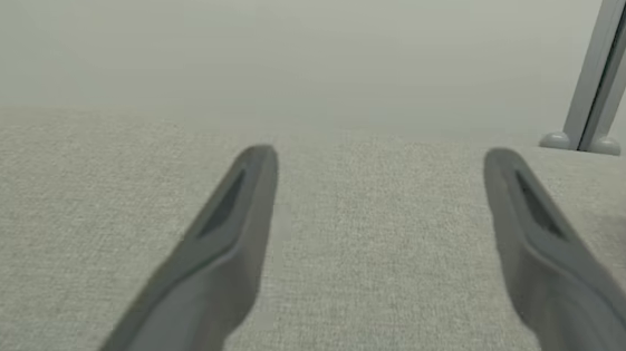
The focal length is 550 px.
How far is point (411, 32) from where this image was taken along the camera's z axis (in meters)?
0.664

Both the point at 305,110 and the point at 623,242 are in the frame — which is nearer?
the point at 623,242

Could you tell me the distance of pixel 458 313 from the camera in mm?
262

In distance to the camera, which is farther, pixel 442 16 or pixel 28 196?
pixel 442 16

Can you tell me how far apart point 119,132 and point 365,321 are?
0.841 feet

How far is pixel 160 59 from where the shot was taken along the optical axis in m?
0.740

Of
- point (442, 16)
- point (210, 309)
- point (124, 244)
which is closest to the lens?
point (210, 309)

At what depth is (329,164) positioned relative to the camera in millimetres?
383

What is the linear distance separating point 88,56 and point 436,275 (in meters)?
0.627

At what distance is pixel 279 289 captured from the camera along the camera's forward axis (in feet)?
0.911

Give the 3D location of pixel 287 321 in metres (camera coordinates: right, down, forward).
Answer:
(-0.010, 0.067, 0.261)

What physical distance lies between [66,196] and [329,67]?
426 millimetres

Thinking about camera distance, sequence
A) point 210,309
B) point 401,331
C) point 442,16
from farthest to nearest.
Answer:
point 442,16 > point 401,331 > point 210,309

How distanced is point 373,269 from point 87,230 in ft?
0.512

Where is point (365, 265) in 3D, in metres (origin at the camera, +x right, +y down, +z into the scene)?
(0.029, 0.047, 0.291)

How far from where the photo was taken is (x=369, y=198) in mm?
347

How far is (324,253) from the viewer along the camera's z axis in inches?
11.78

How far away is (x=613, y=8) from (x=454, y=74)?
211mm

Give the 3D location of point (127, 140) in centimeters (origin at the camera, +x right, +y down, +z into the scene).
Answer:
(-13.1, -2.6, 41.7)

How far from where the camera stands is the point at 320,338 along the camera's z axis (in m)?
0.252

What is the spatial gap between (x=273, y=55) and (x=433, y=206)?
1.410ft

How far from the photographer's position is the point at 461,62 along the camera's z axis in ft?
2.213
